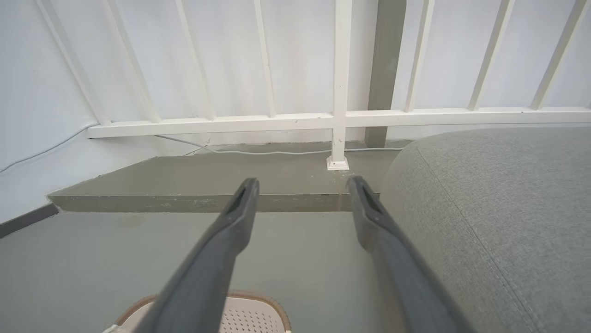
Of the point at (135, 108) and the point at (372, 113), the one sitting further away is the point at (135, 108).
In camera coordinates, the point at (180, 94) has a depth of 93 centimetres.
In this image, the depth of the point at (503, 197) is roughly 24 centimetres.
